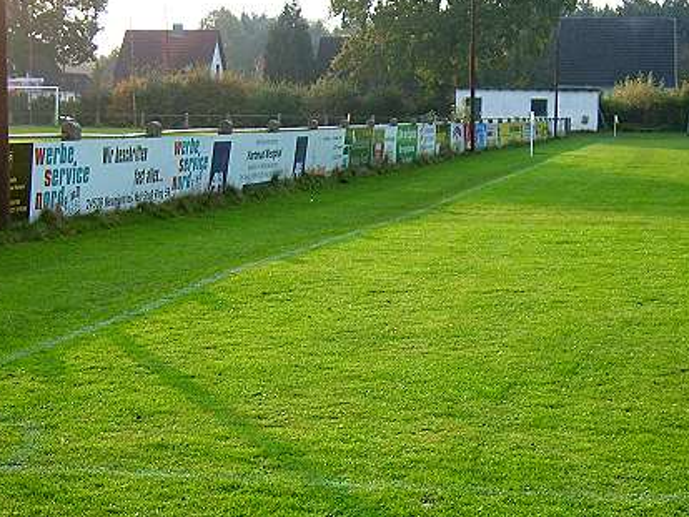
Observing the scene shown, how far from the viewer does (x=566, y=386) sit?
7651mm

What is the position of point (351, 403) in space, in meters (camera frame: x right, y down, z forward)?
(0.05, 0.88, 7.26)

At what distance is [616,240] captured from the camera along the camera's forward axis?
634 inches

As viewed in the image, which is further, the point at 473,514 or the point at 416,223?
the point at 416,223

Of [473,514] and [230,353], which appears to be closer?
[473,514]

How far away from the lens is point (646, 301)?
35.6 feet

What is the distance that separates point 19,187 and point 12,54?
68271 millimetres

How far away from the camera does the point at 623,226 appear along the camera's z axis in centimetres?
1806

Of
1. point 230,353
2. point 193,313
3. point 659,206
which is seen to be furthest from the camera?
point 659,206

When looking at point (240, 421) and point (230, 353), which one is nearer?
point (240, 421)

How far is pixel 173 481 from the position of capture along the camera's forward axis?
19.1 feet

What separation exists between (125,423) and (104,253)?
26.8 feet

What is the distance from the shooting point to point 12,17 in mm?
77128

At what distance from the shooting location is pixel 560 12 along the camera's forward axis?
2903 inches

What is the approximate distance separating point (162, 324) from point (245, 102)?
180 ft

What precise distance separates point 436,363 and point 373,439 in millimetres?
1954

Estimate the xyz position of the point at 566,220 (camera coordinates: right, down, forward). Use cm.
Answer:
(357, -62, 1910)

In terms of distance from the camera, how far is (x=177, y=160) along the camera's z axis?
68.2ft

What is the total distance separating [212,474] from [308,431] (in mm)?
878

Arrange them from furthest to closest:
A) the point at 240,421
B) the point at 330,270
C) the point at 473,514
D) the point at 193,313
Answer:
the point at 330,270, the point at 193,313, the point at 240,421, the point at 473,514

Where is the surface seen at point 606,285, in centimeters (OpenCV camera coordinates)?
(263, 27, 1189)

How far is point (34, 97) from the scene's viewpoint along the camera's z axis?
63417mm

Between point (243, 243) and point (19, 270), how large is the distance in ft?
11.4
